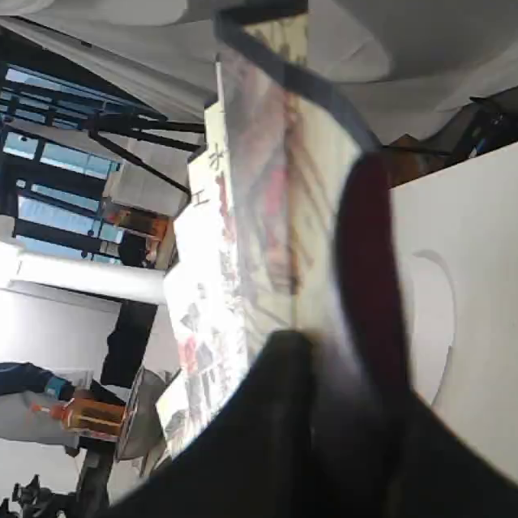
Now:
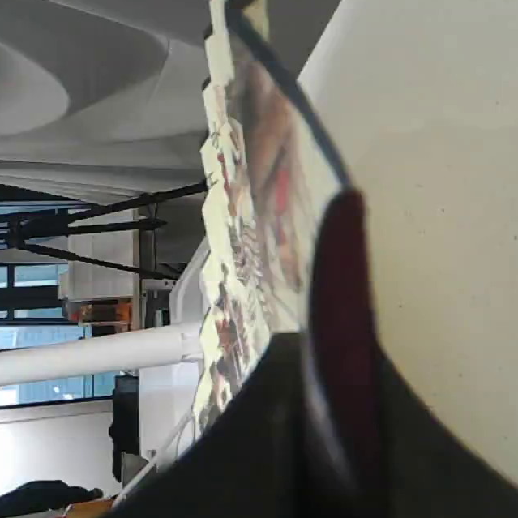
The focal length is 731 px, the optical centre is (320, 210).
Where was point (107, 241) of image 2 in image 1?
[166, 155]
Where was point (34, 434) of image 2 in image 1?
[36, 310]
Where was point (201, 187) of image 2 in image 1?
hidden
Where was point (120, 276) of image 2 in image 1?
[170, 194]
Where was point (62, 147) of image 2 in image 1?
[157, 51]
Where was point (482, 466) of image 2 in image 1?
on the gripper
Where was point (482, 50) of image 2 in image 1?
out of view
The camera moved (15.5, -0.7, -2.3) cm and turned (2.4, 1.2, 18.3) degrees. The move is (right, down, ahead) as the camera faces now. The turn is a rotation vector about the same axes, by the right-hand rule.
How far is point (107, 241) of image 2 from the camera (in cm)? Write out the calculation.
Same point in image 1: (166, 155)
Lens distortion: small
Without the rotation = (166, 155) rotated by (-2.4, -1.2, -18.3) degrees = (146, 239)
Shift in x = 146 − 107 = 39 px
Pixels from centre = 146 − 320 = -174 px
Depth = (focal length × move right − pixels from centre × move ahead) ÷ shift = (731 × 15.5 − (-174) × (-2.3)) ÷ 39 = (11330.5 − 400.2) ÷ 39 = 10930.3 ÷ 39 = 280.3 cm
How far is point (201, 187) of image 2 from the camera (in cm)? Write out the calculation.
Same point in image 1: hidden, so can't triangulate
Depth by eye ≈ 271.4 cm
